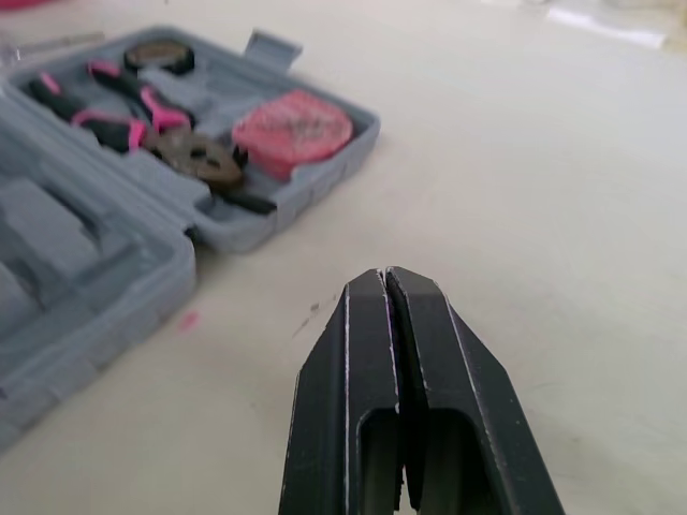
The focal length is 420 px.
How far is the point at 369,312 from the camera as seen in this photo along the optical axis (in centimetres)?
7.1

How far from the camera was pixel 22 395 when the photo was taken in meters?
0.129

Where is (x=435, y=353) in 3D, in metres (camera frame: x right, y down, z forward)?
(0.014, 0.015, 0.063)

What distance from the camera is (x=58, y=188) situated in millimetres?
194

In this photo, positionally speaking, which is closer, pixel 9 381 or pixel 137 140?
pixel 9 381

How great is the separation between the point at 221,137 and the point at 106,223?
0.264ft

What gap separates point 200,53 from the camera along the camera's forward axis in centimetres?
28.5

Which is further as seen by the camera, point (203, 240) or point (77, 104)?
point (77, 104)

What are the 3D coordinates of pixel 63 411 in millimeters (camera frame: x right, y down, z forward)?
(-99, 55, 145)

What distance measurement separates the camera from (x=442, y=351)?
6.4 cm

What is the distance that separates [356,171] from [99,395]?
165 millimetres

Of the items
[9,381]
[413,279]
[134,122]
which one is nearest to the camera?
[413,279]

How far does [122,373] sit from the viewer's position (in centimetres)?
15.5

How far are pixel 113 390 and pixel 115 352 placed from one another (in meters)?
0.014

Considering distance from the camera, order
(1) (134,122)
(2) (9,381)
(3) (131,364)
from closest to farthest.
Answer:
(2) (9,381), (3) (131,364), (1) (134,122)

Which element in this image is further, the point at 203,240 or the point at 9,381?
the point at 203,240

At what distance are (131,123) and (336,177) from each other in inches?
4.45

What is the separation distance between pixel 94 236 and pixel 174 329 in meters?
0.055

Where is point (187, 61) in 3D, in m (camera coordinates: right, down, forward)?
(-0.106, -0.134, 0.281)

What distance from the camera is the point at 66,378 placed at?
13.8 cm

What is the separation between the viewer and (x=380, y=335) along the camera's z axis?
66 mm

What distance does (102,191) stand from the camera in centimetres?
18.8

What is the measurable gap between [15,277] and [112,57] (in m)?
0.185
